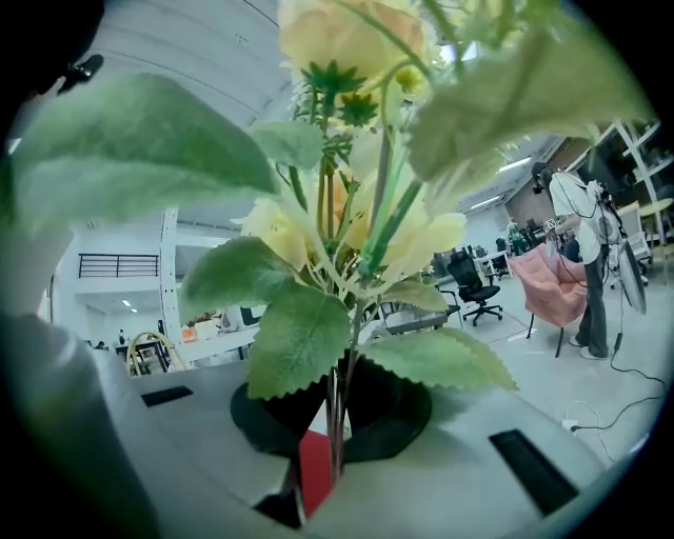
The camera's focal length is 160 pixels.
### Estimate the distance between the camera and the spot at pixel (474, 282).
That's 2.09 metres.

### Estimate the distance between the camera and the spot at pixel (411, 318).
That's 1.44 metres.

### Estimate the distance between the camera and the spot at pixel (475, 299).
That's 1.92 metres.

### Estimate the distance between the camera and the spot at pixel (243, 348).
That's 2.42 metres.

### Estimate the distance between the camera and the spot at pixel (460, 286).
That's 2.19 metres.

### Estimate the distance between the camera and the spot at pixel (207, 319).
That's 0.60 metres.

### What is the depth value of the spot at pixel (468, 327)?
Depth: 1.92 metres.

### need distance the spot at pixel (468, 327) to the spot at pixel (475, 299)
The distance is about 0.44 metres.

